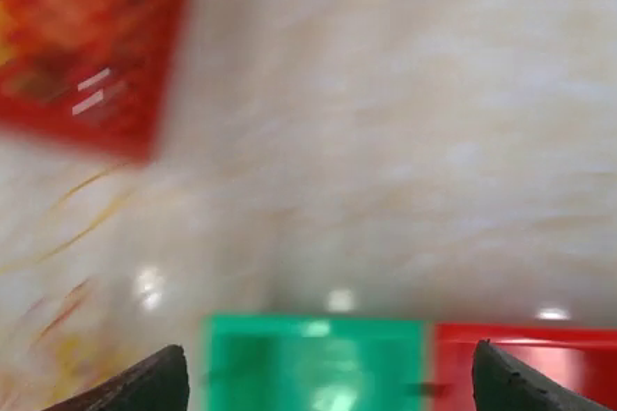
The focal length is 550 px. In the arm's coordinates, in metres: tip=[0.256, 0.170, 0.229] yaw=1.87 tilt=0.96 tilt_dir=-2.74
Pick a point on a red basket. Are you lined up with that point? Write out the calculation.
Red basket: at (616, 367)
Going straight down, the gripper lands at: (372, 340)
Error right in the image ≈ 0.132 m
Error up in the image ≈ -0.013 m
Image right, in the arm's axes = (cos(yaw), sin(yaw)) = (cos(1.87), sin(1.87)) = (-0.295, 0.956)
Image up, in the arm's axes = (-sin(yaw), cos(yaw)) = (-0.956, -0.295)
Move = error right × image right + error up × image up = 0.132 × (-0.295, 0.956) + (-0.013) × (-0.956, -0.295) = (-0.027, 0.130) m
New position = tip + move = (0.256, 0.170) + (-0.027, 0.130) = (0.229, 0.300) m
Distance to move = √((-0.027)² + 0.130²) = 0.133 m
Lined up (within 0.02 m)? 0.133 ≥ 0.02, so no
